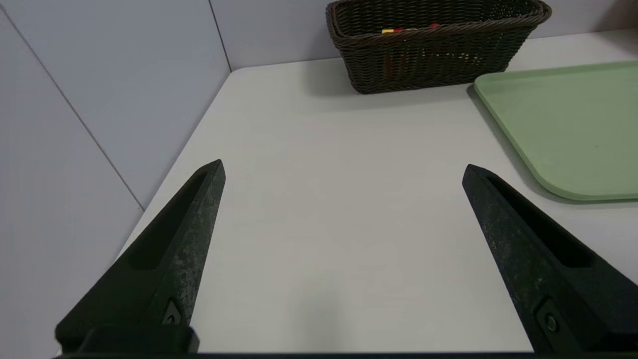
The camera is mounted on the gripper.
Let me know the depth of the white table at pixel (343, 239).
Approximately 30.5 centimetres.
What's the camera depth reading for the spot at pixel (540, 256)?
Approximately 7.8 centimetres.
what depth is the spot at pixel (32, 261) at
Approximately 24.4 centimetres.
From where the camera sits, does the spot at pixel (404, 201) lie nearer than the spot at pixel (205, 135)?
Yes.
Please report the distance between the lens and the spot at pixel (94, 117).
Approximately 31.1 centimetres.
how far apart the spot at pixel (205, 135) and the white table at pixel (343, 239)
Approximately 29.2 centimetres.
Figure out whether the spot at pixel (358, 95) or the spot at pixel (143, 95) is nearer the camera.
The spot at pixel (143, 95).
